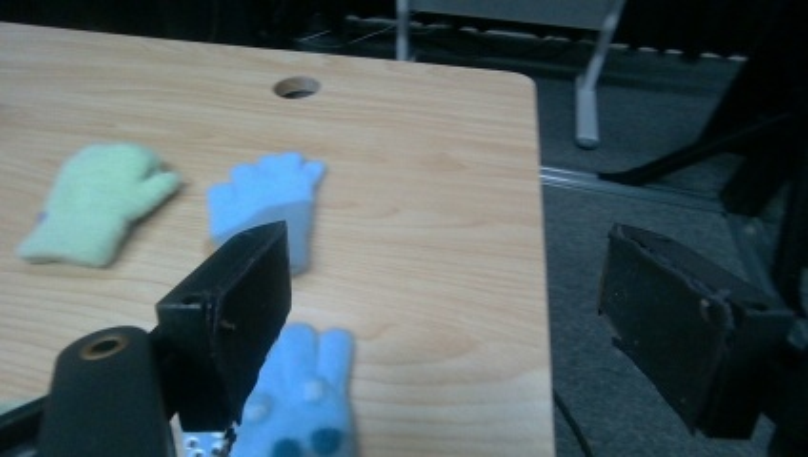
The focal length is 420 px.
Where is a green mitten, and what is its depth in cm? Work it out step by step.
Position in the image: (113, 185)
Edge pixels: (42, 261), (145, 149)
Apparent size = sqrt((145 - 42)**2 + (261 - 149)**2) = 152 px
Real size ~ 10.2 cm
Distance from the camera = focal length * real size / apparent size = 420 * 10.2 / 152 = 28.2 cm
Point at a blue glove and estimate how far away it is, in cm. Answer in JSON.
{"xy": [267, 193], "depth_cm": 30.5}
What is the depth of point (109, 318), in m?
0.244
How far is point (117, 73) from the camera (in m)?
0.457
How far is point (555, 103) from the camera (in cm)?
158.0
